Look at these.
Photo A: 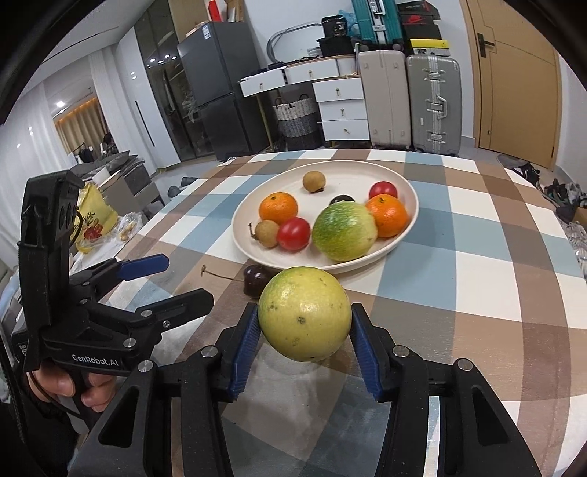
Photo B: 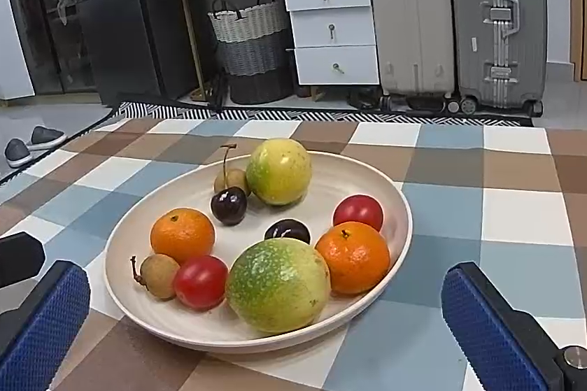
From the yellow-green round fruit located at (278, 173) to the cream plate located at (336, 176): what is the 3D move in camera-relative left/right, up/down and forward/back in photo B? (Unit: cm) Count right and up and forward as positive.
5.3, -0.5, 3.2

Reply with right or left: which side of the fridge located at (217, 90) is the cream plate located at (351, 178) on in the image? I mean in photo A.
right

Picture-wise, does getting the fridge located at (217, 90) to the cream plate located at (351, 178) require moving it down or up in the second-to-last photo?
down

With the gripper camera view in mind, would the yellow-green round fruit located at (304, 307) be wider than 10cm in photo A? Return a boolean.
false

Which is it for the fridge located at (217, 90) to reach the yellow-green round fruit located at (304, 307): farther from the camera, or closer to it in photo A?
closer

